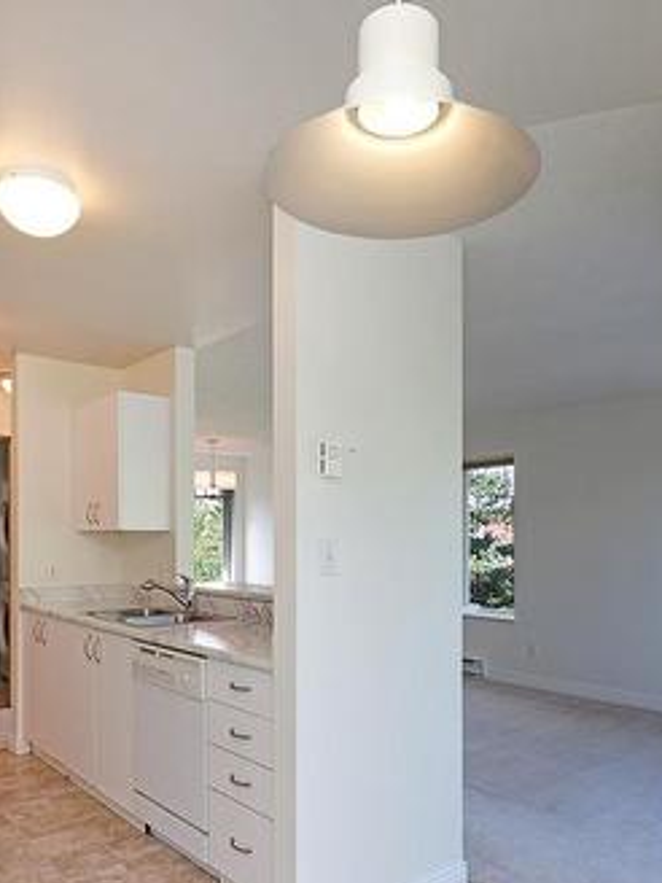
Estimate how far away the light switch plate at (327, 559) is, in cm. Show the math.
Endpoints: (328, 537), (328, 576)
Real size: about 12.0 cm
Apparent size = 576 - 537 = 39 px
Focal length: about 730 px
Depth = focal length * real size / apparent size = 730 * 12.0 / 39 = 224.6 cm
